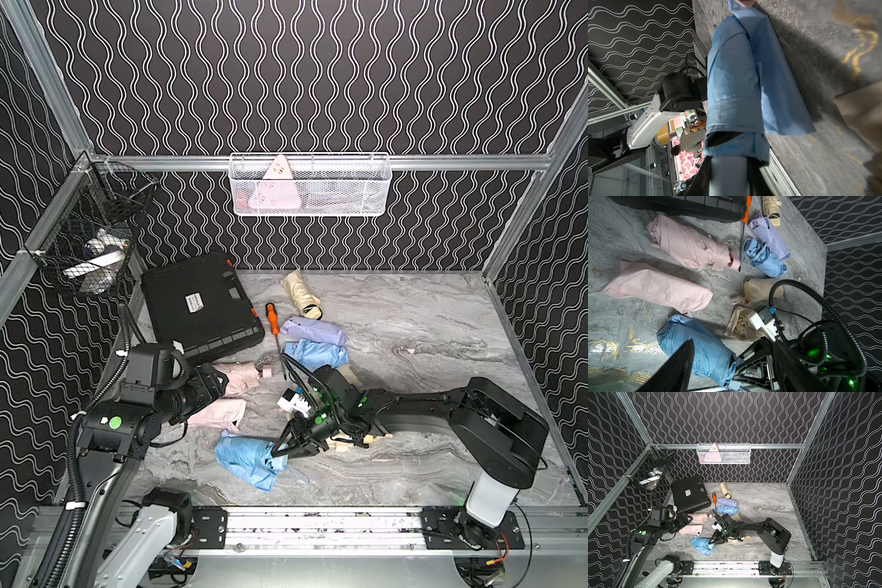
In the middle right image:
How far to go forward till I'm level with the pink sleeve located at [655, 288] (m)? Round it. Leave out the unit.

0.12

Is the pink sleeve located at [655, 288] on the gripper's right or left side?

left

